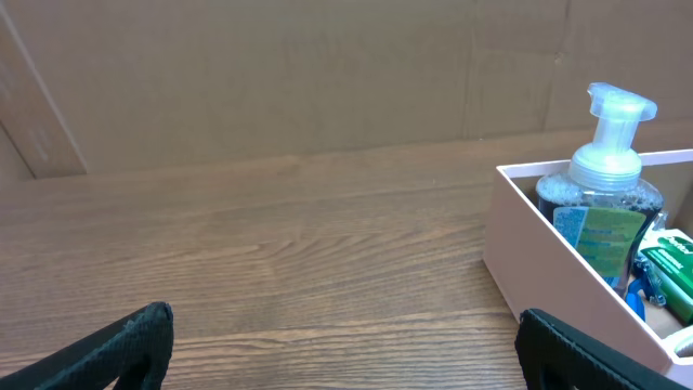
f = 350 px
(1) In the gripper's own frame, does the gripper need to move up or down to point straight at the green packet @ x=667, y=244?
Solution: It's down.
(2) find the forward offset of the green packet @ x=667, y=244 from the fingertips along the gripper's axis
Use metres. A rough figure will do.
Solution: Approx. 0.19 metres.
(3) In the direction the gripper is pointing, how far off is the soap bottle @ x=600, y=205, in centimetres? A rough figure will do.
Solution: 15 centimetres along the approach axis.
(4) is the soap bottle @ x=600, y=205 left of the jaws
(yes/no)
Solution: No.
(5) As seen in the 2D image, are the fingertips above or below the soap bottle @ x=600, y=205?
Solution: In the 2D image, the fingertips are below the soap bottle @ x=600, y=205.
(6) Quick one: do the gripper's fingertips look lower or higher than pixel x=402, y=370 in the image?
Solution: The gripper's fingertips are higher in the image.
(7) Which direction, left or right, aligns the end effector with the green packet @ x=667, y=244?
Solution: The green packet @ x=667, y=244? right.
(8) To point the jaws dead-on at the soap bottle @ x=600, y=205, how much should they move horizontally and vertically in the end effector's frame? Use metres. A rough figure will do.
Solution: Go 0.18 metres right and 0.04 metres down.
